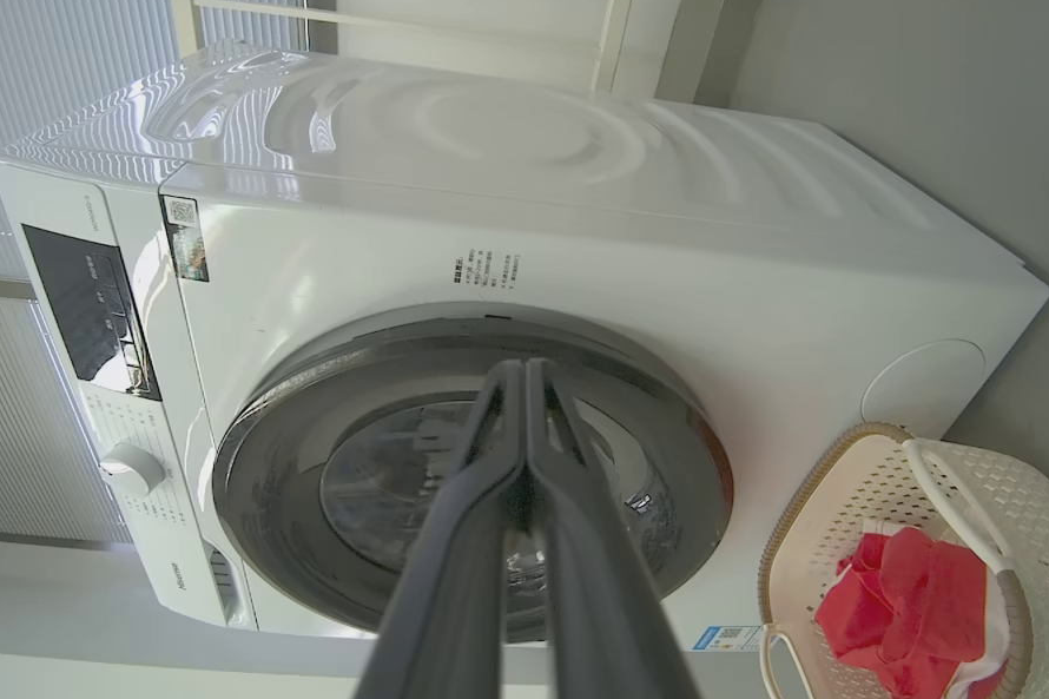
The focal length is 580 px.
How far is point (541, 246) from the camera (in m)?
0.42
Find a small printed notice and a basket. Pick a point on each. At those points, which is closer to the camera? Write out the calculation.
Small printed notice: at (483, 265), depth ≈ 42.7 cm
Basket: at (891, 477), depth ≈ 52.0 cm
Depths: 42.7 < 52.0
Closer to the camera: small printed notice
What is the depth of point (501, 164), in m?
0.51
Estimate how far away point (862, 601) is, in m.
0.49
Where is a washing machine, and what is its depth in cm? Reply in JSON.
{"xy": [321, 230], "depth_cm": 41.2}
